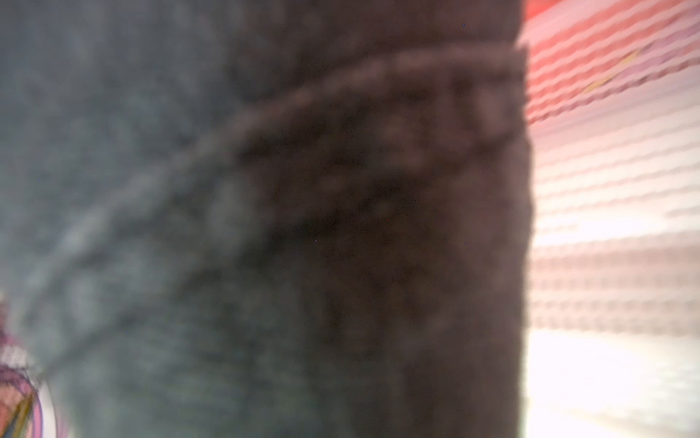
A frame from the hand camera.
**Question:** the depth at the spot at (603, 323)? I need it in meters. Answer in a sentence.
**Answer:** From the lens, the spot at (603, 323) is about 0.203 m away.

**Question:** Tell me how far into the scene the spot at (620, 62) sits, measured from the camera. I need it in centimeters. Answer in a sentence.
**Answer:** Measured from the camera, the spot at (620, 62) is 20.5 cm away.

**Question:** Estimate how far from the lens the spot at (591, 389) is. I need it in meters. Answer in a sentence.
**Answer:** The camera is separated from the spot at (591, 389) by 0.199 m.

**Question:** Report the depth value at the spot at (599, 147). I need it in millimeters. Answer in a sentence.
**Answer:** The estimated depth of the spot at (599, 147) from the camera is 235 mm.

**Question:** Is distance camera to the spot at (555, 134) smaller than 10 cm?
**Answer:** No

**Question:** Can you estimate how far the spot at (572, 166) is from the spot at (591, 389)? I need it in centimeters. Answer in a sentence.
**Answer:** In the real scene, the spot at (591, 389) and the spot at (572, 166) are separated by 18.5 cm, point to point.

